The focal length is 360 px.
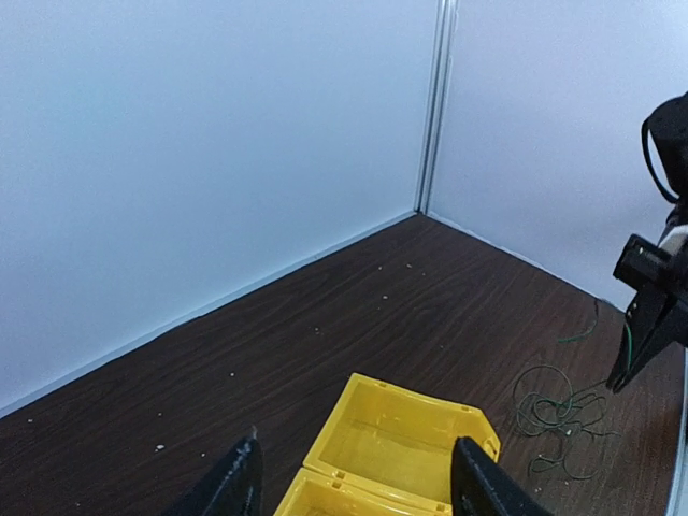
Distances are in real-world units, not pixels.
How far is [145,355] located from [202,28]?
1.502 feet

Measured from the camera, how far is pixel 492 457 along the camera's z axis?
13.00 inches

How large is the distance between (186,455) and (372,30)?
28.63 inches

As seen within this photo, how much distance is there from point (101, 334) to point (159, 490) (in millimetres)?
259

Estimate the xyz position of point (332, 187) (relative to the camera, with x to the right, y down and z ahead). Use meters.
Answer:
(-0.040, -0.158, 0.688)

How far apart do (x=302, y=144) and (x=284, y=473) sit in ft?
1.628

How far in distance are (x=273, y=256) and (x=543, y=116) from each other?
0.616 metres

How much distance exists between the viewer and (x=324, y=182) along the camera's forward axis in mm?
664

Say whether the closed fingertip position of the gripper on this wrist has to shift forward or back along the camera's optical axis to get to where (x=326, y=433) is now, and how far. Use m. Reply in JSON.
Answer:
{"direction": "forward", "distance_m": 0.214}

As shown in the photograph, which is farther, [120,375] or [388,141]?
[388,141]

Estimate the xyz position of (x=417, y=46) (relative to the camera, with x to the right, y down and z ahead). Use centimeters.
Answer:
(13.9, -48.2, 67.6)

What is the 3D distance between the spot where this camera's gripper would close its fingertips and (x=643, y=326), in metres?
0.228

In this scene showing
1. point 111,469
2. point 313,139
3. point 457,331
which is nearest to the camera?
point 111,469

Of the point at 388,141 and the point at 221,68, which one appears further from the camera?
the point at 388,141

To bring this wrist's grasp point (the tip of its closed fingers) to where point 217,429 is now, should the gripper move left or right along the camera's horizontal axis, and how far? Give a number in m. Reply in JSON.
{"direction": "left", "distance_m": 0.161}

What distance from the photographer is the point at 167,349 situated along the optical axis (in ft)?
1.547

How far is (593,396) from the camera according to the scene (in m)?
0.431

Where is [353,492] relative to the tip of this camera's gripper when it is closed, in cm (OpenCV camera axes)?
(-0.1, 13.2, 16.8)

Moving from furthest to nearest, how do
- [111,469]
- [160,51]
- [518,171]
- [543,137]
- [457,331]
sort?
[518,171]
[543,137]
[457,331]
[160,51]
[111,469]

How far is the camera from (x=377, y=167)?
2.493ft

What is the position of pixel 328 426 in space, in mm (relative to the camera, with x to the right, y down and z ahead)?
(-23, 146, 315)

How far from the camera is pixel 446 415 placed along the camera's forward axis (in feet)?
1.122

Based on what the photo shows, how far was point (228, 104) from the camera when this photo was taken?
456 millimetres

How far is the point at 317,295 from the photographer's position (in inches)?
23.72

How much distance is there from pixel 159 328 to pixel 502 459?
0.517 metres

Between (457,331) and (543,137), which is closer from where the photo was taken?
(457,331)

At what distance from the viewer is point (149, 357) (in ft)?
1.494
